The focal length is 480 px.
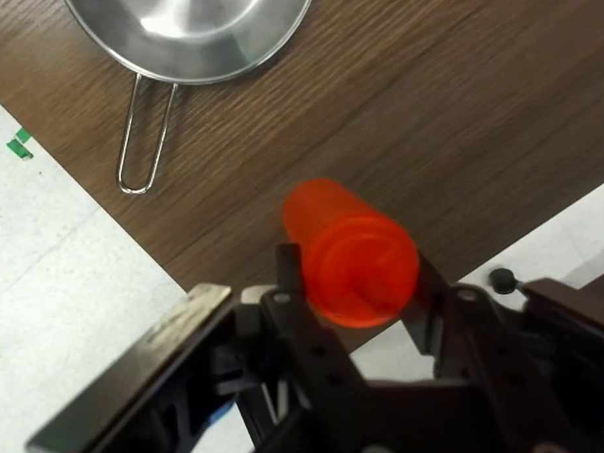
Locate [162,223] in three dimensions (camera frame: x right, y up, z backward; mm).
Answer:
(-93, 2, -315)

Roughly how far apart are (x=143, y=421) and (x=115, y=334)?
1.139 metres

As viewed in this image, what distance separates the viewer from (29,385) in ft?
3.697

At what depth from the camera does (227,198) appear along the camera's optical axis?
12.45 inches

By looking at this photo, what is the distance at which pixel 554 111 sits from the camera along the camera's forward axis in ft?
1.071

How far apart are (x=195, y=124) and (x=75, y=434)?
0.787 feet

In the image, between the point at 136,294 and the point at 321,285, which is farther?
the point at 136,294

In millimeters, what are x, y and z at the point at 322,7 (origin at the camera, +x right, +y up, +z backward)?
(12, 127, -281)

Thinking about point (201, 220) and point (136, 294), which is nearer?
point (201, 220)

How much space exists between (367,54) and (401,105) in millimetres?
39

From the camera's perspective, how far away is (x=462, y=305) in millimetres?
125

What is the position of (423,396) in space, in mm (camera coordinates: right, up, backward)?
(23, -32, -94)

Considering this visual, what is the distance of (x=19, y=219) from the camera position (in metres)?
0.979

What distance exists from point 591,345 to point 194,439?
0.283ft

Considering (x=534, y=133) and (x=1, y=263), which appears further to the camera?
(x=1, y=263)

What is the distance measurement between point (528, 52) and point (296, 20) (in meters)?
0.149

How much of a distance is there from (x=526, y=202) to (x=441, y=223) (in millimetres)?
60

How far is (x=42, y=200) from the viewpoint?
97.6 cm

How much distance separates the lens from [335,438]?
0.075 m

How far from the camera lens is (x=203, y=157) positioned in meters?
0.303

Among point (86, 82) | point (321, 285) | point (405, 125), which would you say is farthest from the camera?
point (405, 125)

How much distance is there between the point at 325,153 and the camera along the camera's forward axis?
1.031 feet

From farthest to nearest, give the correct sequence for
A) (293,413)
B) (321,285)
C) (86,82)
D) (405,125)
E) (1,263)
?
(1,263), (405,125), (86,82), (321,285), (293,413)
